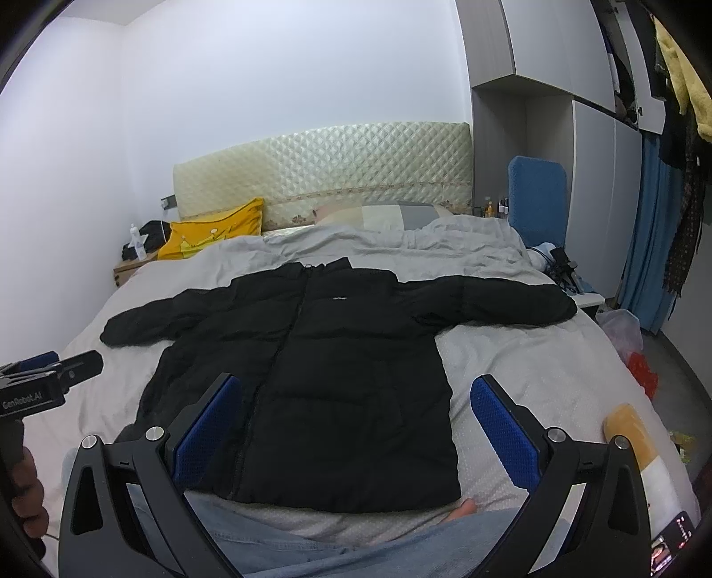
The depth of the spot at (x=247, y=241) minus the depth of the jacket near (x=311, y=378) comes out to 559 millimeters.
The depth of the spot at (x=195, y=90) minus the depth of the spot at (x=366, y=403) comes out to 708 millimeters.
The depth of the spot at (x=259, y=220) minus the depth of the spot at (x=379, y=388) comes out to 936 millimeters.
The depth of the spot at (x=544, y=170) minus the depth of the spot at (x=174, y=365) comes out to 440 millimeters.
